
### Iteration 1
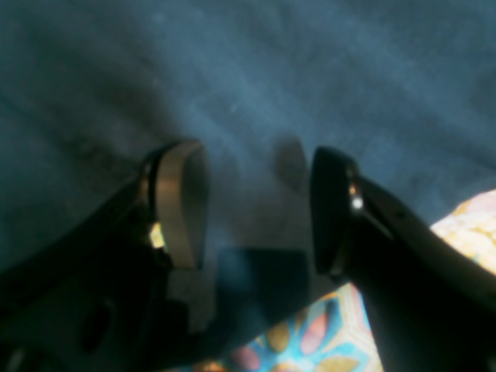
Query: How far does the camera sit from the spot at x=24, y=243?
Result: Approximately 107 mm.
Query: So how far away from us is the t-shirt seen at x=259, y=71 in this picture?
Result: The t-shirt seen at x=259, y=71 sits about 120 mm away.
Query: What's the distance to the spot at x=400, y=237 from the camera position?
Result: The camera is 66 mm from the spot at x=400, y=237.
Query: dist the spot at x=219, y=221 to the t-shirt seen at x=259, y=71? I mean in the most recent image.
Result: It comes to 63 mm.

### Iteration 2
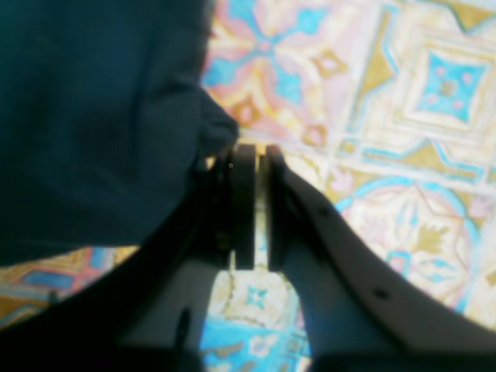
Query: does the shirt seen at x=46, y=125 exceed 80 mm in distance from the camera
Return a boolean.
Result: True
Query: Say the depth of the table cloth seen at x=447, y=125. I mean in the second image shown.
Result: Around 140 mm.
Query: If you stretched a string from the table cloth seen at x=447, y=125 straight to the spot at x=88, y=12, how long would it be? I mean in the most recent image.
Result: 173 mm or so.
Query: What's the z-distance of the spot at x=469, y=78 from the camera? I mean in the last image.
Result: 138 mm, roughly.
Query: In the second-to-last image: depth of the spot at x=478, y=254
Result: Looks like 130 mm.
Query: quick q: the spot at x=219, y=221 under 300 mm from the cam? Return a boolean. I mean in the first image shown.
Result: True
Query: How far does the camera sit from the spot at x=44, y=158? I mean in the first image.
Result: Depth: 110 mm.
